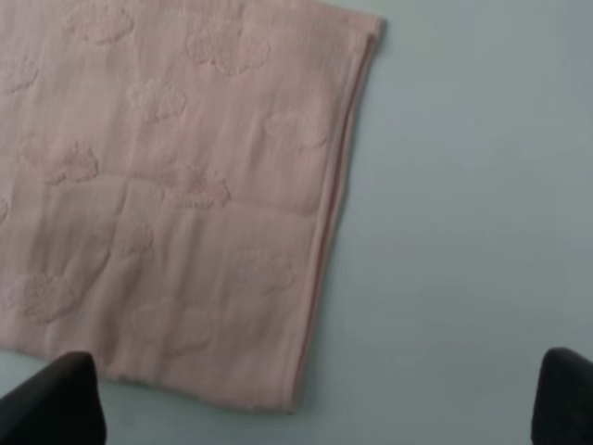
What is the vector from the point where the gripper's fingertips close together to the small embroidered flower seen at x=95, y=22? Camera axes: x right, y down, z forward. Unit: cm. -13.3, -16.0, 24.5
